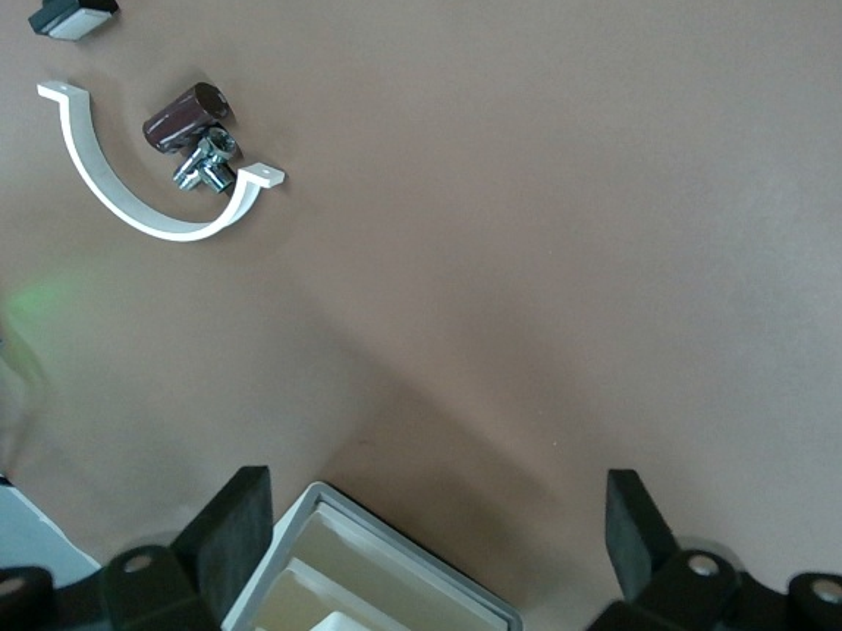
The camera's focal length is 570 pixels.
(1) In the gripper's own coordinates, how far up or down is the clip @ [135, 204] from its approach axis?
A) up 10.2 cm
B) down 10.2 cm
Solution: A) up 10.2 cm
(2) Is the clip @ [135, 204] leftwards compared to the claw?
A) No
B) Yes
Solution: B) Yes
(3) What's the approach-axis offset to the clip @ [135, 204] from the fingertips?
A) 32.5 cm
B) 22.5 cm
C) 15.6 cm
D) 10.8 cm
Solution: A) 32.5 cm
